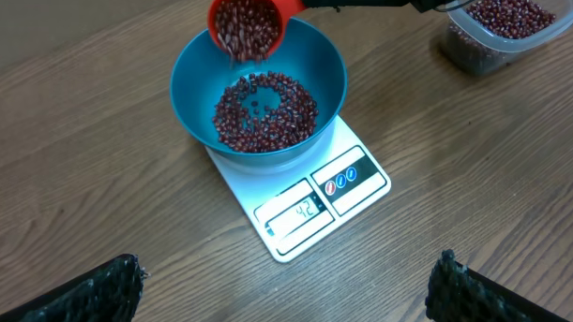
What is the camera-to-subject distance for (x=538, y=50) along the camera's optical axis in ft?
1.416

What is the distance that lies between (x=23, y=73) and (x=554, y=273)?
0.707 meters

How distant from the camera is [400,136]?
37.8cm

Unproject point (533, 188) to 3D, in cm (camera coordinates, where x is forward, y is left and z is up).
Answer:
(34.5, -28.5, -3.2)

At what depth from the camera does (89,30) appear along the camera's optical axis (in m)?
0.471

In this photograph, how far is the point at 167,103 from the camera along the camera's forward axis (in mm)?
407

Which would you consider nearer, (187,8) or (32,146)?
(32,146)

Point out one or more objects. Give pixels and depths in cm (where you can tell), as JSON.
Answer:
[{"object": "clear plastic tub", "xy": [500, 28]}, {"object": "orange scoop", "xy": [247, 24], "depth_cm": 26.4}, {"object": "white scale", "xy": [308, 215], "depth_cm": 32.0}, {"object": "blue bowl", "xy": [187, 99], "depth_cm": 31.0}]

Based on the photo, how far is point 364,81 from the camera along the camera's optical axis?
0.415 m

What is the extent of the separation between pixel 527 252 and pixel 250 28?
1.183 feet

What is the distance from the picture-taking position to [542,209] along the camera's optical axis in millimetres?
335

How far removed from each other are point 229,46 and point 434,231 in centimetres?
28.3

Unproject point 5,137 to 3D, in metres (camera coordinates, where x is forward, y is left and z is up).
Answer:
(0.391, 0.361, 0.031)

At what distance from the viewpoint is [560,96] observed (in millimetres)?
397

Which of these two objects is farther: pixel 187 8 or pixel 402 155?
pixel 187 8

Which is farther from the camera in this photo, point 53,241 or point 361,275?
point 53,241

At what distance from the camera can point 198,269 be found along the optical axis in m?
0.316

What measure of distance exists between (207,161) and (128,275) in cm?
28.6
